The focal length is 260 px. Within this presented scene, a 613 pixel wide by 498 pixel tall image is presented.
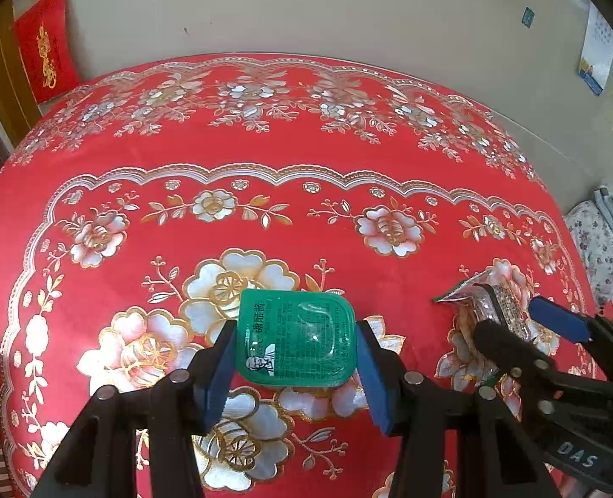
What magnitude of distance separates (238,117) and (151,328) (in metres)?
0.196

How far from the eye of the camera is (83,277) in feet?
0.393

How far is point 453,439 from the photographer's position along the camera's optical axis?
0.335 ft

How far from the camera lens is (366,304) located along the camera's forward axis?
142mm

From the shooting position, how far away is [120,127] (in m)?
0.199

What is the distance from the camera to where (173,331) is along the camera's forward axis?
117 millimetres

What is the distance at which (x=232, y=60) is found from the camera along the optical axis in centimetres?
30.8

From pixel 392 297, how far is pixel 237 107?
0.727 ft

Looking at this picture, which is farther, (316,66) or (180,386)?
(316,66)

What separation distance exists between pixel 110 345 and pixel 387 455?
15.8cm

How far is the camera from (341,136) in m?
0.222

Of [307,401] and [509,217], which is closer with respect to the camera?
[307,401]

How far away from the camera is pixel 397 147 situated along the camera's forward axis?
9.00 inches

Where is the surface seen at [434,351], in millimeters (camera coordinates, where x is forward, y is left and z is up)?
(132, -76, -59)

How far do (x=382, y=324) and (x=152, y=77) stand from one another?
1.366 ft

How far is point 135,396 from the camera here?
0.062 m

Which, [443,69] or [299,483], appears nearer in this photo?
[299,483]

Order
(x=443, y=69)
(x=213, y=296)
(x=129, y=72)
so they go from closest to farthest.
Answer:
(x=213, y=296)
(x=129, y=72)
(x=443, y=69)

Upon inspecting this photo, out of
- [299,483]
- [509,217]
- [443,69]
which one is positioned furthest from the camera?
[443,69]

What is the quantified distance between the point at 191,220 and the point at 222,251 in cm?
3.2

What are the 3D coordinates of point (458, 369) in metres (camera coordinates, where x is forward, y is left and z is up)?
(0.127, -0.094, -0.071)

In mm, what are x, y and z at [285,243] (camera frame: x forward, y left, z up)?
(154, 12, 3)

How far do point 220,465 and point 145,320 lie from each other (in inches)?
3.33
